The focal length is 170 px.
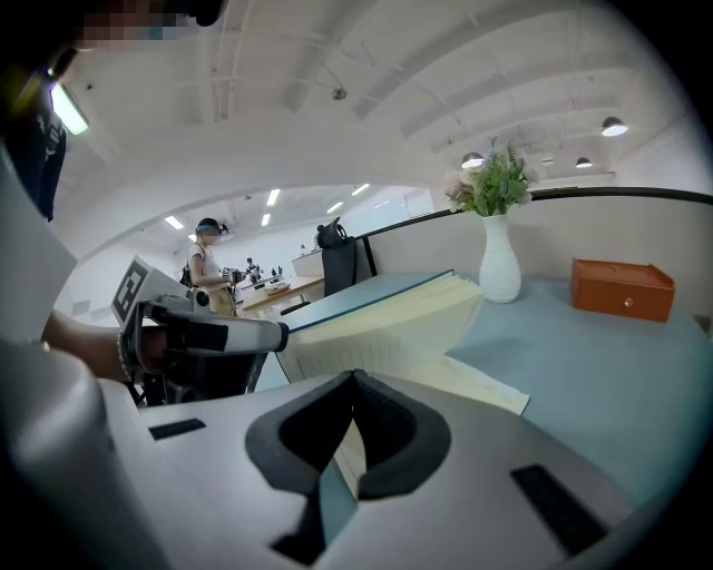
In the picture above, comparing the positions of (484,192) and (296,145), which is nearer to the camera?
(484,192)

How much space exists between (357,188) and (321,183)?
2.70 metres

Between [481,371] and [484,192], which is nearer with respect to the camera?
[481,371]

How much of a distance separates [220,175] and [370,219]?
13.357 ft

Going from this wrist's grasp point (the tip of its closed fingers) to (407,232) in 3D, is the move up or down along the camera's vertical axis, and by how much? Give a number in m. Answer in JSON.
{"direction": "up", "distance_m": 0.320}

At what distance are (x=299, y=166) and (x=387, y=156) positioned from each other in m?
1.96

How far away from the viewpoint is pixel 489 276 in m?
0.33

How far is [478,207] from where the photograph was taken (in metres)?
0.30

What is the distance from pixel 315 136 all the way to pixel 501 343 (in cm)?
346.5

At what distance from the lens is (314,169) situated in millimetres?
2356

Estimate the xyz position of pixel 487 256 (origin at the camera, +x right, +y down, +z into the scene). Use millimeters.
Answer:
(312, -76, 333)

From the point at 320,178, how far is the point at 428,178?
9.685 feet

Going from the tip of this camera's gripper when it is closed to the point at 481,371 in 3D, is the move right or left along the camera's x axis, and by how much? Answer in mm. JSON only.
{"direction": "right", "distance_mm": 172}

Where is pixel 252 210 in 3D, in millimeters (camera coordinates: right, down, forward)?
(-2833, -2162, 3997)

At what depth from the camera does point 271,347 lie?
0.392 ft

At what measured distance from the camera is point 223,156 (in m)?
1.61

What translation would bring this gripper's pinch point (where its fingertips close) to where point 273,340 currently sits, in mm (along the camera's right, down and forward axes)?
(-56, -13, 14)

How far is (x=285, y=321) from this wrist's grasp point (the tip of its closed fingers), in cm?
58.0

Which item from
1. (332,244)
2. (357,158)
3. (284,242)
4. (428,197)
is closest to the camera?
(332,244)

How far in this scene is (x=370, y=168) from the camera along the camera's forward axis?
9.408 ft

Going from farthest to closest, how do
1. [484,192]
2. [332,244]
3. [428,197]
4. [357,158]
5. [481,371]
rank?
[428,197] > [357,158] > [332,244] > [484,192] > [481,371]

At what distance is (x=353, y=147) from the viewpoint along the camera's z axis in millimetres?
2611

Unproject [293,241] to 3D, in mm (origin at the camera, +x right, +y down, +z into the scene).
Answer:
(-1942, -1522, 5059)

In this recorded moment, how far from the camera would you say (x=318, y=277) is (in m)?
1.58

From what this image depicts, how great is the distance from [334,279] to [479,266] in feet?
2.74

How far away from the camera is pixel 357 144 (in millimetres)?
2624

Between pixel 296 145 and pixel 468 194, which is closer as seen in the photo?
pixel 468 194
